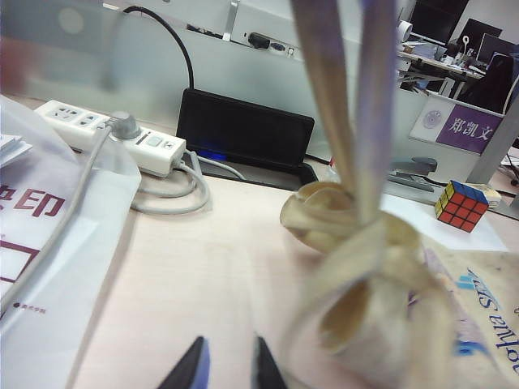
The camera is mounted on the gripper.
Is the white power strip at 156,150 to the gripper's left or to its right?
(1) right
(2) left
=> 2
would 31 inches of forward travel leave the gripper short of the white power strip at 156,150
(1) No
(2) Yes
=> 1
